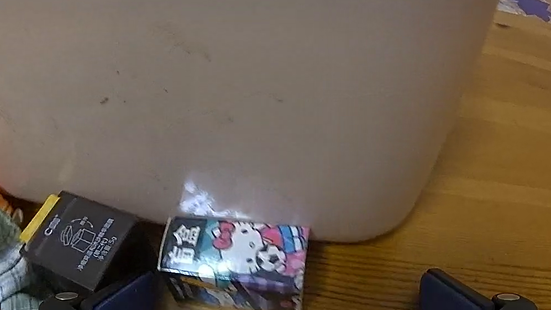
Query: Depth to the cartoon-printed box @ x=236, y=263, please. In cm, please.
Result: Roughly 13.5cm.
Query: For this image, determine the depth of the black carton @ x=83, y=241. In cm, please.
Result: Roughly 12.9cm.
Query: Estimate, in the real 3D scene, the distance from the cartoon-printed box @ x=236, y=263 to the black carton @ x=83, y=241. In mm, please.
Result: Roughly 55mm.
